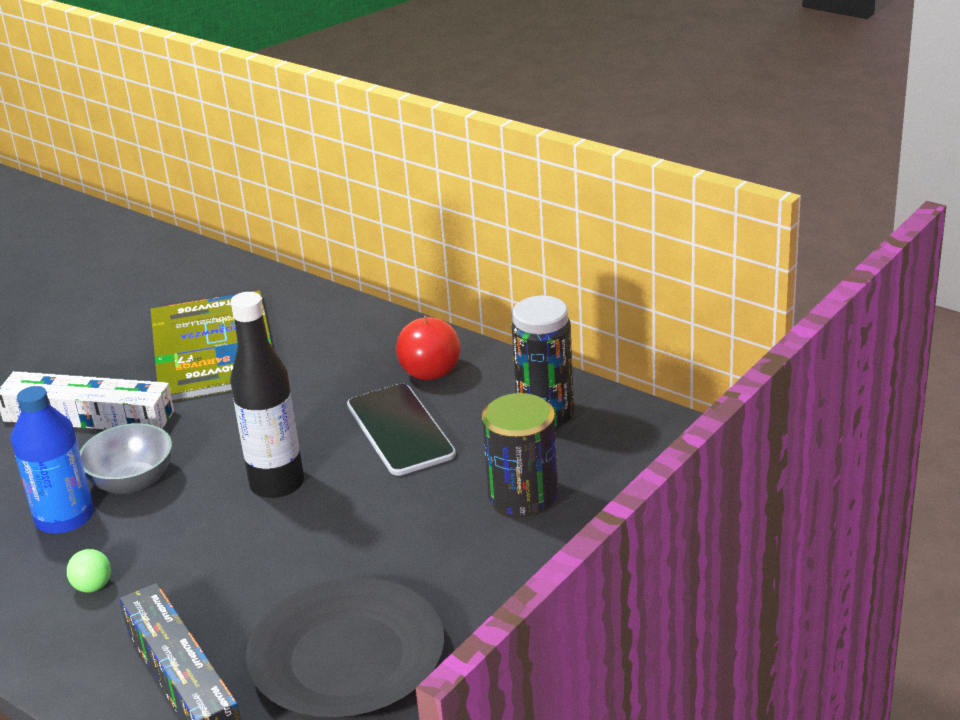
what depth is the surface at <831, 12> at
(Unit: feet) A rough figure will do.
14 ft
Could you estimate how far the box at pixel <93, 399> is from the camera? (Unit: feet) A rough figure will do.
6 ft
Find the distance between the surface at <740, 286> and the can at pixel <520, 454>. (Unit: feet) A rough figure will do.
1 ft
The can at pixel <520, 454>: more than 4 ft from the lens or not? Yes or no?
yes
